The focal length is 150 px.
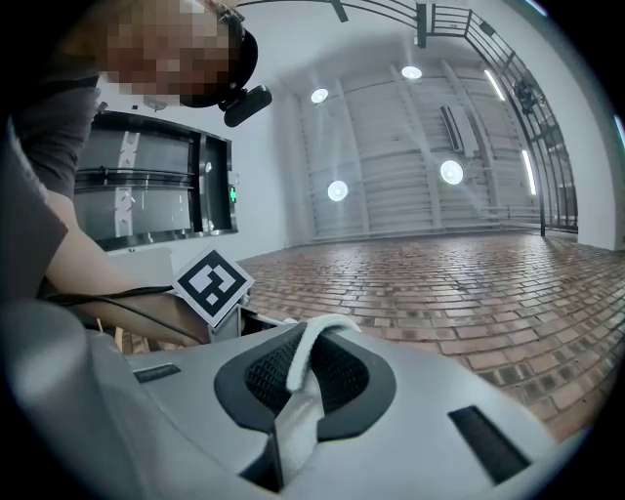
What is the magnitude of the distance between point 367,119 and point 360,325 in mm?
5347

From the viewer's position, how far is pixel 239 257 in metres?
2.675

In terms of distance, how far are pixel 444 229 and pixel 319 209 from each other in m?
3.536

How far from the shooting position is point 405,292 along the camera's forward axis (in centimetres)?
65.4

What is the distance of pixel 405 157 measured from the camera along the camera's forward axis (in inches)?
130.13

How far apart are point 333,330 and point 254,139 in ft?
14.038

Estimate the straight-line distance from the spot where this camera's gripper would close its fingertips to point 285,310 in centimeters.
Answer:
61.7

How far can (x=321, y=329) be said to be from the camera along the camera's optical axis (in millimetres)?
95

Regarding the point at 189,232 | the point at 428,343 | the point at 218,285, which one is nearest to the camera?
the point at 218,285

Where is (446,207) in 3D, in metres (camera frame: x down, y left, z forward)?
(-1.072, -3.489, 3.023)

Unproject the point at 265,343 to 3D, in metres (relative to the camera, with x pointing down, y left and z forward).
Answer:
(0.054, 0.028, 0.073)

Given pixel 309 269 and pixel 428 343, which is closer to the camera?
pixel 428 343

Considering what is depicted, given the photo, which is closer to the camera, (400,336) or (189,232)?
(400,336)

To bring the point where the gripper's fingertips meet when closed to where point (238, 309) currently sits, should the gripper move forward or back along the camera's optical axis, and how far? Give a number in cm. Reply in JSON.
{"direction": "forward", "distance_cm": 2.9}

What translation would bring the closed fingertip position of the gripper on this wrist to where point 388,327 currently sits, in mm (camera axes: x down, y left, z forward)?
(219, -260, 330)

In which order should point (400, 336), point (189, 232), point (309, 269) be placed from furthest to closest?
point (189, 232), point (309, 269), point (400, 336)

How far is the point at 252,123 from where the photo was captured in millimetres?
2908

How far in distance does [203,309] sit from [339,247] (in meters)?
2.673

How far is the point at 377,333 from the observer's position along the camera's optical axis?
422 millimetres

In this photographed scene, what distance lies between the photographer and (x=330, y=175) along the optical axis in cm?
421.8

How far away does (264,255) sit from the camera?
2903 millimetres

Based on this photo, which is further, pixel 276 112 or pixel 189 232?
pixel 276 112

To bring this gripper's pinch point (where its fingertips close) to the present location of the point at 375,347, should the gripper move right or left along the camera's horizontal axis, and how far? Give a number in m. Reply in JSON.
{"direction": "right", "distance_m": 0.043}

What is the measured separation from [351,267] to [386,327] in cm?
84.9

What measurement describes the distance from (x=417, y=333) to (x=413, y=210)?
4087mm

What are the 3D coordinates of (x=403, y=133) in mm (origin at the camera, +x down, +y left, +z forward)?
(-3262, -2543, 3155)

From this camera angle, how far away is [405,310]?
51.1cm
